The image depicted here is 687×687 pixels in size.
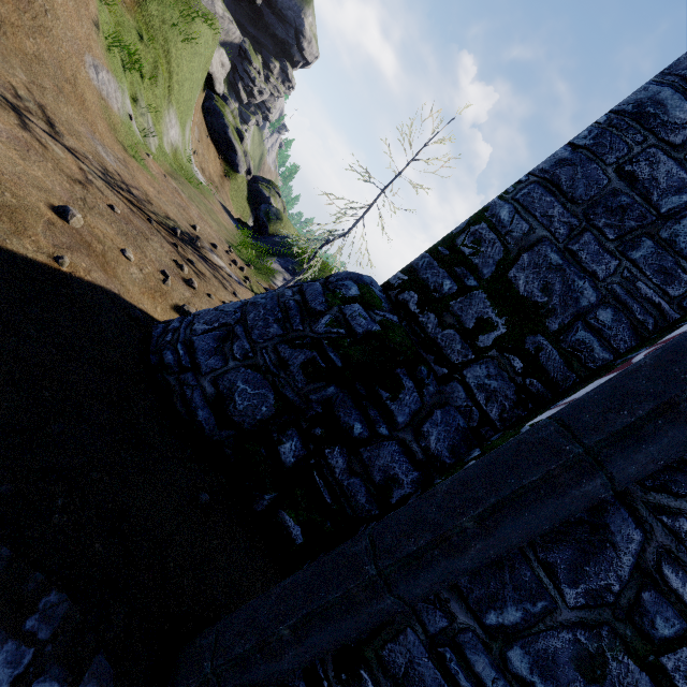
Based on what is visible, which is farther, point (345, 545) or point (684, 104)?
point (684, 104)

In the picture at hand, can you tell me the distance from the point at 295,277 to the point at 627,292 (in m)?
9.55

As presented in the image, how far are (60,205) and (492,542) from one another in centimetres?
641

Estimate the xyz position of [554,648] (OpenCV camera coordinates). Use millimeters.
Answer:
(1172, 1697, 1908)

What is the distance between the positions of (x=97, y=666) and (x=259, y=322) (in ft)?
10.8

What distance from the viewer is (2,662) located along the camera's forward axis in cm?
189

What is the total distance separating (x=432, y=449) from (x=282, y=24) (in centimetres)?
8866

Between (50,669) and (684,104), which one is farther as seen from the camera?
(684,104)

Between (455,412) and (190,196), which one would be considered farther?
(190,196)

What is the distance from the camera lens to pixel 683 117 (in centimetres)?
426

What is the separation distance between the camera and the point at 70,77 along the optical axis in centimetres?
888

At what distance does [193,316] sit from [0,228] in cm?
217

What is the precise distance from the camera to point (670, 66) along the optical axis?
4488 millimetres

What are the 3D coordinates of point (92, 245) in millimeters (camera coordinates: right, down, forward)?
(-3631, -1423, 4977)

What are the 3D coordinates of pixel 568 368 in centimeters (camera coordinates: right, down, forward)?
(278, 31, 425)

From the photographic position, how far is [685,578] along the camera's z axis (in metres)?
1.79

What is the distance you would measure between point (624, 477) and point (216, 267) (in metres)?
10.4

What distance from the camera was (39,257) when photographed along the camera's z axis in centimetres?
387

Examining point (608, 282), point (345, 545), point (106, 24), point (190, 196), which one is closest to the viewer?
point (345, 545)

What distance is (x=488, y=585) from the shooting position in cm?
205

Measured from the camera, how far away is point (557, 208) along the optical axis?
4.55m

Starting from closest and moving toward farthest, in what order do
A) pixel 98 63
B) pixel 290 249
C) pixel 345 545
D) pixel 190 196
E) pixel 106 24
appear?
pixel 345 545
pixel 98 63
pixel 106 24
pixel 190 196
pixel 290 249

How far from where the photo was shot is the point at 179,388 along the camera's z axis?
4.24 metres
